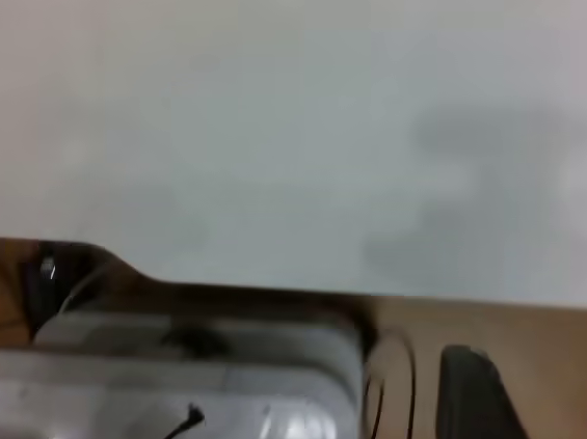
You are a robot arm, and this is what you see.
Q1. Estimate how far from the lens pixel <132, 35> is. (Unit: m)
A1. 0.414 m

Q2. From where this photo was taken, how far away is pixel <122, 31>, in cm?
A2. 41.4 cm

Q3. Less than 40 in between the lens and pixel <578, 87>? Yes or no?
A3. yes

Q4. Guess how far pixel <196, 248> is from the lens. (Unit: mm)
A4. 441 mm

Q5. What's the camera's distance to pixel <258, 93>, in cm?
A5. 41.5 cm

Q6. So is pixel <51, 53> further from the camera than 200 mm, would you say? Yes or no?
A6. yes

